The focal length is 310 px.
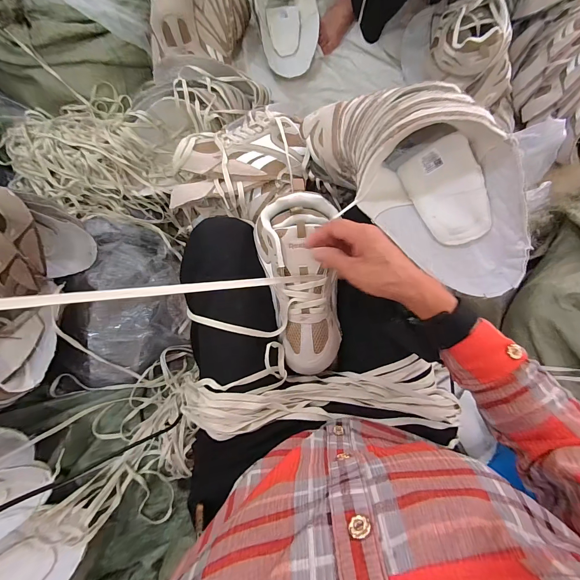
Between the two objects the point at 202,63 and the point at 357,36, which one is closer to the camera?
the point at 202,63

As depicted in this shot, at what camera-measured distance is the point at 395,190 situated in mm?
415

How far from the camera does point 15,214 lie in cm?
54.2

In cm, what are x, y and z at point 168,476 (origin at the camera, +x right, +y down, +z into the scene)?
(-22.9, 35.4, 62.4)

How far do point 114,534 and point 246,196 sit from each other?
25.75 inches

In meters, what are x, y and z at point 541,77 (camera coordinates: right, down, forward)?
(0.651, -0.552, 0.748)

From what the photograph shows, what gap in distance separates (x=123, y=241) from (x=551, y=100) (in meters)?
1.113

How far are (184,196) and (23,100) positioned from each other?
2.084ft

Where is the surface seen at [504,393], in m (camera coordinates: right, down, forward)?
(0.194, 0.093, 0.276)

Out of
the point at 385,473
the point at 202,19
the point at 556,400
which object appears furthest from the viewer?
the point at 202,19

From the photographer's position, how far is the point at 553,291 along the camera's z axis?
0.583 metres

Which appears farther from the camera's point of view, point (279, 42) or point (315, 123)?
point (279, 42)

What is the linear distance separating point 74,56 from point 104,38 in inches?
3.30

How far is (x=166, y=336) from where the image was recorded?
67.3cm

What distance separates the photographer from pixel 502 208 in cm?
34.9

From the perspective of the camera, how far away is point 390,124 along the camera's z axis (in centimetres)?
35.6

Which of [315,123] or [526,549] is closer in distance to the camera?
[526,549]

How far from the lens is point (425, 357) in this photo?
347 mm

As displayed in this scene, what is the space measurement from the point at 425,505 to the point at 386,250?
0.656ft

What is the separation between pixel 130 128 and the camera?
691 millimetres

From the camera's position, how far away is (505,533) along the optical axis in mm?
159

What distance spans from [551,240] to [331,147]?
0.654 meters

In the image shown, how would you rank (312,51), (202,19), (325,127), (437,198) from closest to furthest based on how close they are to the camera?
(437,198) → (325,127) → (202,19) → (312,51)
